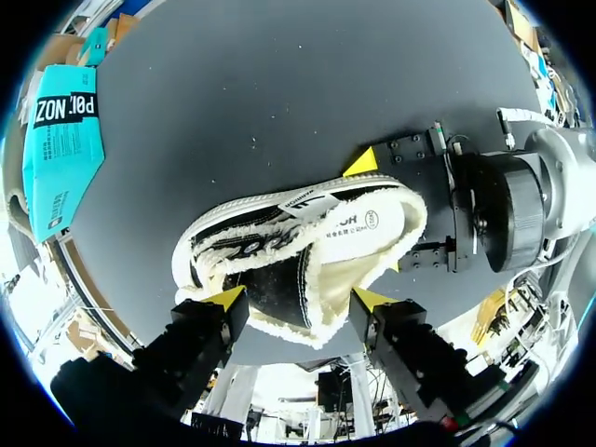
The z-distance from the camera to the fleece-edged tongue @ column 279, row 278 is 4.6 inches.
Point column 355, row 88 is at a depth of 5.9 inches.
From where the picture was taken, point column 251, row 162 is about 7.1 inches away.
